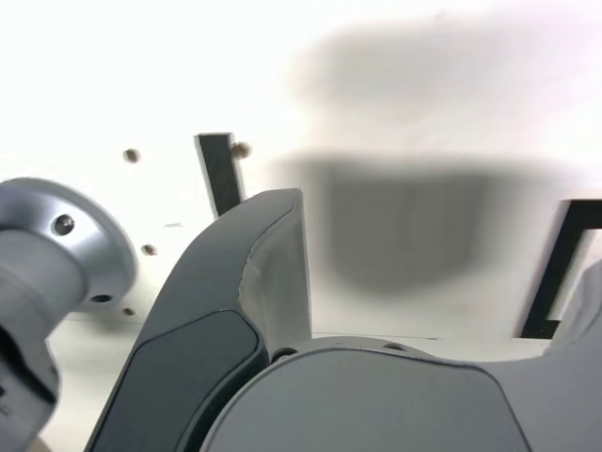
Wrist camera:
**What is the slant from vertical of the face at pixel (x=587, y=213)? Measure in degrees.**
89°

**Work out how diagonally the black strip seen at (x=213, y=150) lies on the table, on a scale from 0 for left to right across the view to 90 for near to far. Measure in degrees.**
85°

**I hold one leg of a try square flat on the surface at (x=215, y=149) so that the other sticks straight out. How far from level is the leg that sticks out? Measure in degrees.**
90°

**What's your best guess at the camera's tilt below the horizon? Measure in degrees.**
56°

